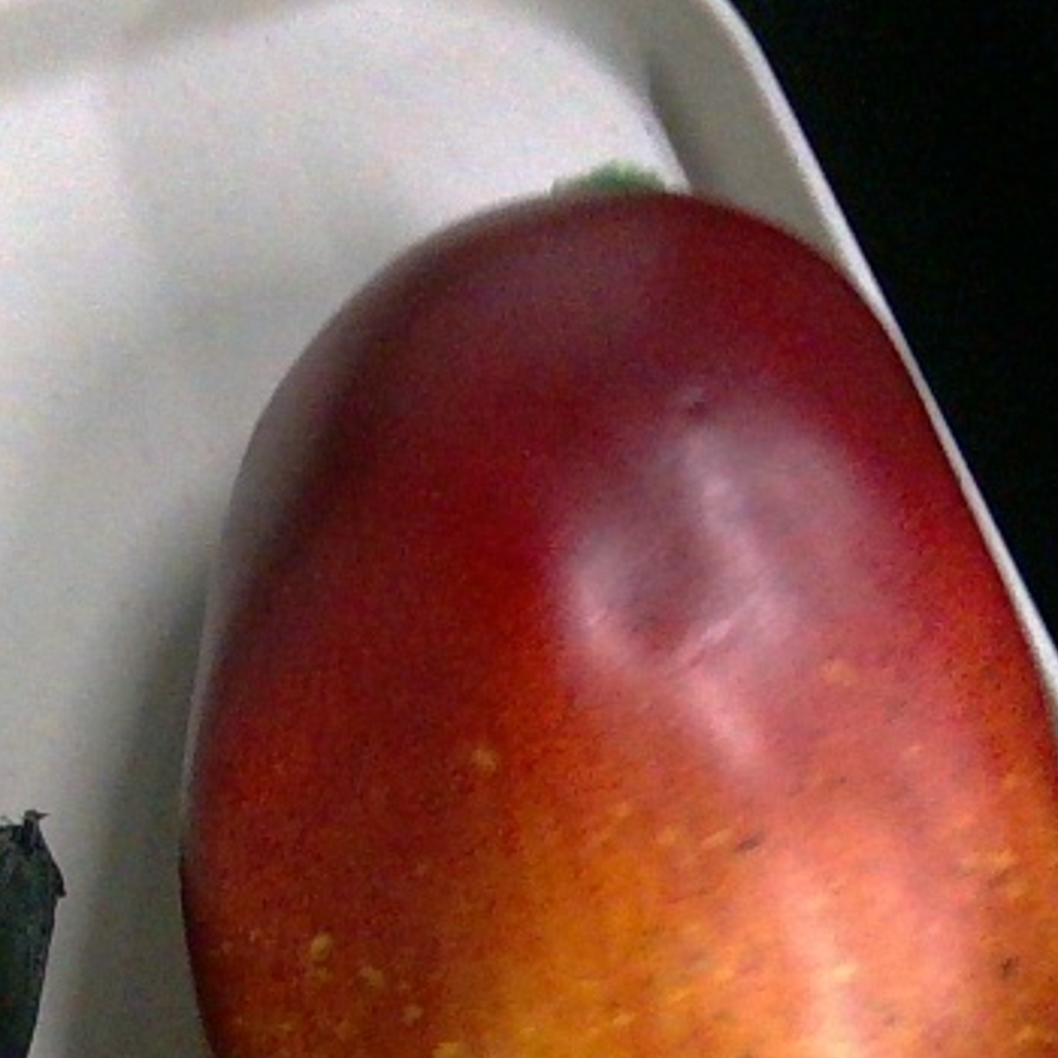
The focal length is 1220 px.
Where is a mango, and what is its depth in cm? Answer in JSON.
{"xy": [642, 778], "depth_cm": 6.7}
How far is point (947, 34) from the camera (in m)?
0.133
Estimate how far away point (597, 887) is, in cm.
6.6
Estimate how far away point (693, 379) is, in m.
0.075
